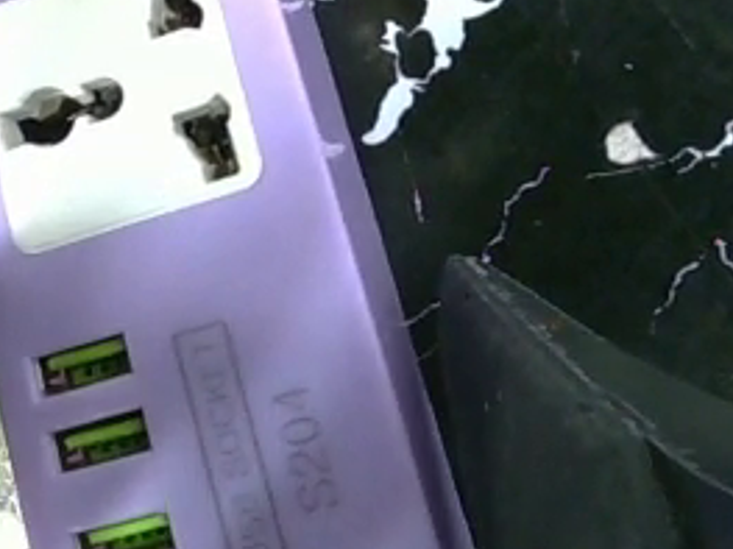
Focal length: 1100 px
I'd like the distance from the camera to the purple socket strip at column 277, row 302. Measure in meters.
0.131

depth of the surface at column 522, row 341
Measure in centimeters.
11.6

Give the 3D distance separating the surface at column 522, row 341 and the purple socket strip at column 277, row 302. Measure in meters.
0.030

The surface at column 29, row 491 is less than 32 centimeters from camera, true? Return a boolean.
True

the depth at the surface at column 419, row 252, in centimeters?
15.9

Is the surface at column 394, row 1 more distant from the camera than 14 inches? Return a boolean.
False

